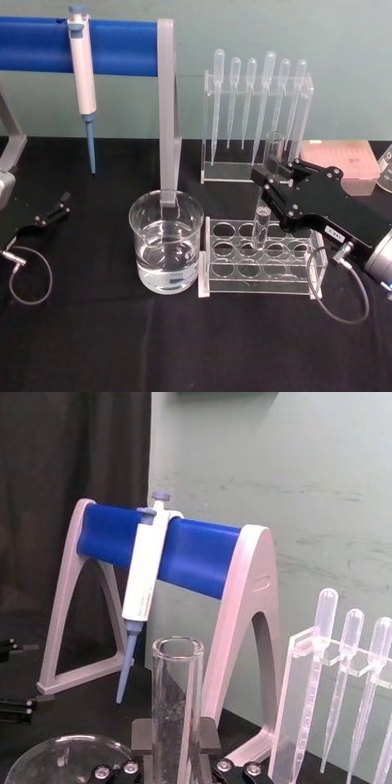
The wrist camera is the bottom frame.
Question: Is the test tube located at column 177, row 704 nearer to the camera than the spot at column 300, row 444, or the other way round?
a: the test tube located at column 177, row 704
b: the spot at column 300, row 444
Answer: a

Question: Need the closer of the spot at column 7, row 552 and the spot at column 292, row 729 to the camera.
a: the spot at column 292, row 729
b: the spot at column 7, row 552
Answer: a

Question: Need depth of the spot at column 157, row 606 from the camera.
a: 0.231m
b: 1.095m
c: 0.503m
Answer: b

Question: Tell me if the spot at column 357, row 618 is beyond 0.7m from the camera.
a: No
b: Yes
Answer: a

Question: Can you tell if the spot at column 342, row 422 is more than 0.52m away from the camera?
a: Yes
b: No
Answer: a

